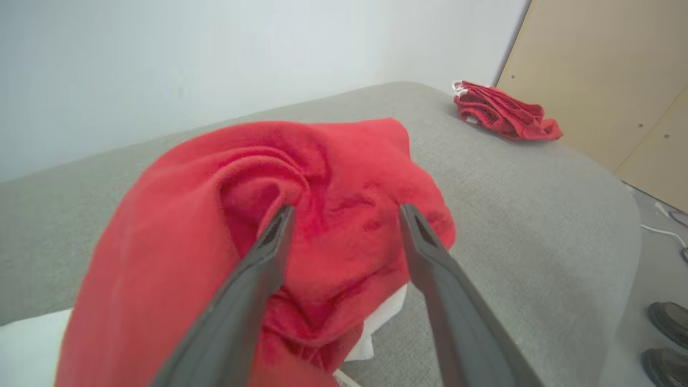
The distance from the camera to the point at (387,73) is 76 centimetres.
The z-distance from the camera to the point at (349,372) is 16 centimetres.
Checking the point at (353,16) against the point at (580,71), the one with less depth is the point at (353,16).
